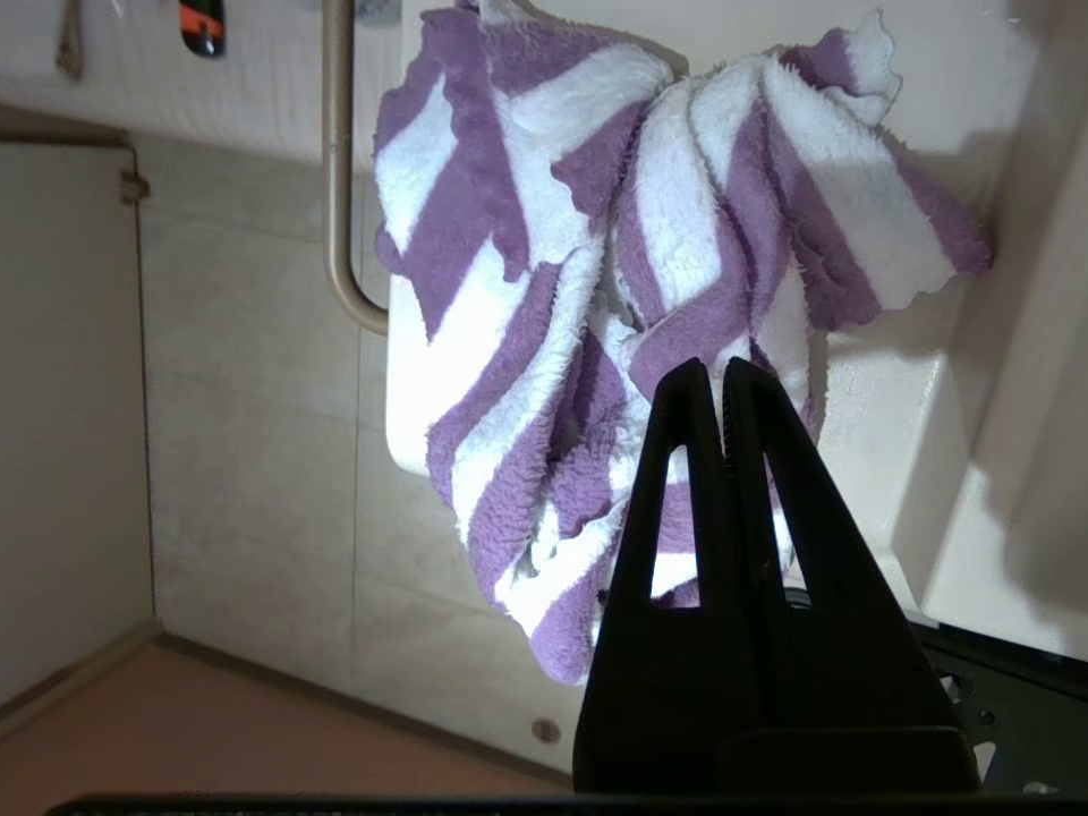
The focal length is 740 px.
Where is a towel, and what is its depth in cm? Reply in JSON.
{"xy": [627, 262], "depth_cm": 23.0}
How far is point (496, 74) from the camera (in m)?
0.23
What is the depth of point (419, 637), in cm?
147.7
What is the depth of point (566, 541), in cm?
25.0
